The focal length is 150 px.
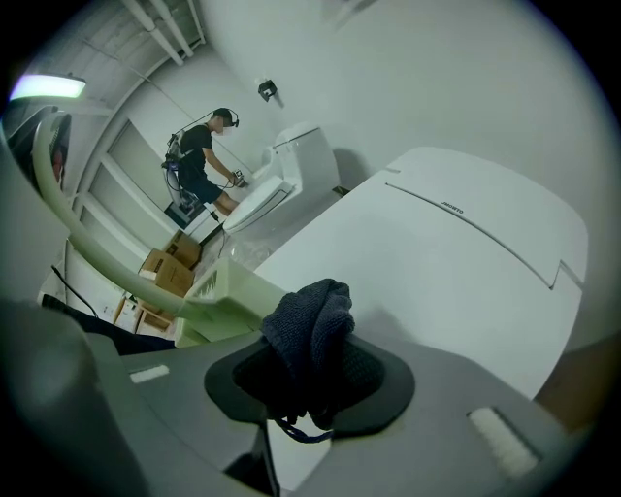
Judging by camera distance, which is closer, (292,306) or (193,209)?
(292,306)

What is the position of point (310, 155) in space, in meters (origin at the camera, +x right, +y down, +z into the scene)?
(0.000, -0.436, 0.595)

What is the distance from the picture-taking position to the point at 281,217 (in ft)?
2.480

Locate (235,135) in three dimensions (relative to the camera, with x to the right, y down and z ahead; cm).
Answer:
(-108.8, -169.8, 166.5)

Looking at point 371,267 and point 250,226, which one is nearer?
point 371,267

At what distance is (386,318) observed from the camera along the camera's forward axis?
12.7 cm

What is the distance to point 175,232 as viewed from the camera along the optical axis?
2.147 meters

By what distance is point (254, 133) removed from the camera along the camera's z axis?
170.7 centimetres

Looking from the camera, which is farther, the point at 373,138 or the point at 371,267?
the point at 373,138

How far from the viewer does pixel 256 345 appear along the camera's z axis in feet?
0.229

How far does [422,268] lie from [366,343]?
4.56 inches

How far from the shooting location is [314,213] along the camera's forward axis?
845mm

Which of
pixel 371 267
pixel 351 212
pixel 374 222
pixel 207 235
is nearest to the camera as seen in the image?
pixel 371 267

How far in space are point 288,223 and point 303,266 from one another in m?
0.636

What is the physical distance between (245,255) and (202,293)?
1358 mm

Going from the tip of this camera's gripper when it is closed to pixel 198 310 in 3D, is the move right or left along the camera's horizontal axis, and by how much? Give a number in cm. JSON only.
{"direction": "left", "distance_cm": 8.3}

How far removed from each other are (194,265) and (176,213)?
1200 millimetres

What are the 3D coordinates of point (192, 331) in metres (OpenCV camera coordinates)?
(-0.108, 0.073, 0.103)

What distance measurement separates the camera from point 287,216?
2.523ft

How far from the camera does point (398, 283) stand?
0.141 metres

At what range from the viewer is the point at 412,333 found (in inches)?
4.19

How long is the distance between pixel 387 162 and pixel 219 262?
0.709m

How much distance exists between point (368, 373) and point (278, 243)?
89.3 cm

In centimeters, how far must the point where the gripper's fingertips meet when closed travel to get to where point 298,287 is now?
10.2

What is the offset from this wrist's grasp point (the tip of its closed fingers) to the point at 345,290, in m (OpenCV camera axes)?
(0.035, -0.022, 0.005)

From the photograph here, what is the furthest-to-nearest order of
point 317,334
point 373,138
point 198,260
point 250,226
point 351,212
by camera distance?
point 198,260 → point 250,226 → point 373,138 → point 351,212 → point 317,334

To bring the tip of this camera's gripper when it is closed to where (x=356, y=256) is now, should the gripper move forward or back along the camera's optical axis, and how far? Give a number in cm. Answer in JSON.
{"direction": "forward", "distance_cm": 8.3}
